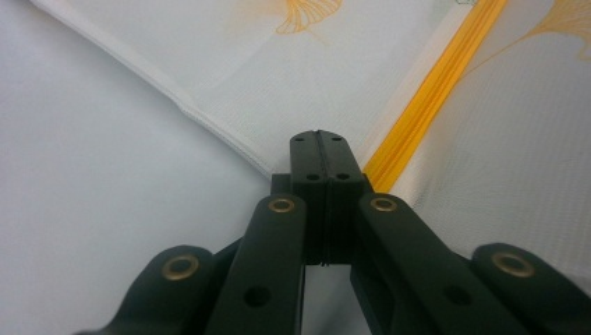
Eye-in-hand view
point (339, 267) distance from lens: 3.8 inches
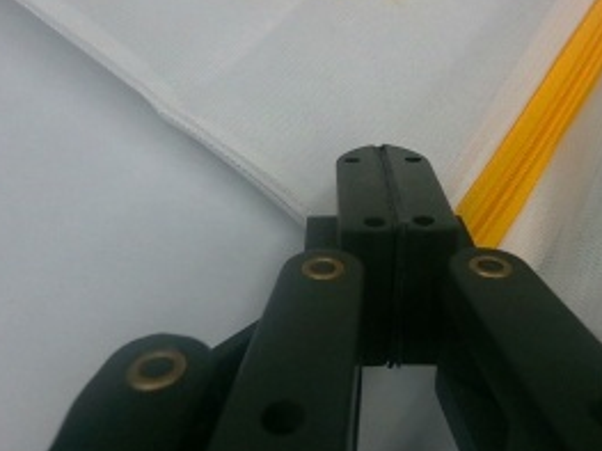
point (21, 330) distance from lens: 4.4 inches
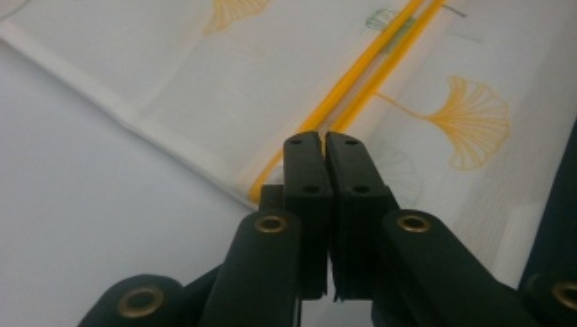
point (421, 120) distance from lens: 6.7 inches
